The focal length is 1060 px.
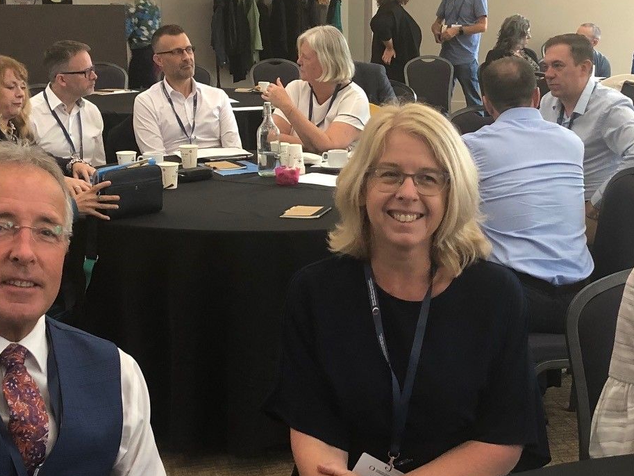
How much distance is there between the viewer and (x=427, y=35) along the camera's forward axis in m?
13.8

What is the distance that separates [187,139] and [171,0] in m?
8.50

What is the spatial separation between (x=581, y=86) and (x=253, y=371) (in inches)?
77.5

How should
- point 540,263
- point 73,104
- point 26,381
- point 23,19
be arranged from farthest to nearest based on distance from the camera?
point 23,19 → point 73,104 → point 540,263 → point 26,381

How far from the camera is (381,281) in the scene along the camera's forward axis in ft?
6.91

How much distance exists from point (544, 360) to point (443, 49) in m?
7.83

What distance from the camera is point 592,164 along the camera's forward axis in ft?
15.0

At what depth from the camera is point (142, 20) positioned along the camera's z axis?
34.3 ft

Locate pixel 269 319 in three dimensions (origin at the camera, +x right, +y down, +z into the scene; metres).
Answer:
(-0.16, 0.28, 3.54)

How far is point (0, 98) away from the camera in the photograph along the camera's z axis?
367 cm

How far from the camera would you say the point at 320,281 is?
2.08 m

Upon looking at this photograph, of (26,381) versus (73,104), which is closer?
(26,381)

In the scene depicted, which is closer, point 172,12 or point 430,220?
point 430,220

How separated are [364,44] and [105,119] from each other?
480 centimetres

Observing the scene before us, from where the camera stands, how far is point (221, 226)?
11.6 feet

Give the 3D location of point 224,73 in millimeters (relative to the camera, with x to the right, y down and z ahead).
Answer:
(-1192, -2129, 13947)

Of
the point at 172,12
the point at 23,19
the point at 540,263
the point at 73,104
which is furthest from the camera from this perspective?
the point at 172,12

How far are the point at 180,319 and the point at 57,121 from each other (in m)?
1.85

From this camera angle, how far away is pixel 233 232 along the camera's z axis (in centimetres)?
350

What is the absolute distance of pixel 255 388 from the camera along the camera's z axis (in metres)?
3.57

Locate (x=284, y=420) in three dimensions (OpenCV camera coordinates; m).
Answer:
(-0.06, 0.36, 2.06)

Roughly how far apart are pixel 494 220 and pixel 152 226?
1.13 meters

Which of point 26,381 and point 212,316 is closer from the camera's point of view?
point 26,381
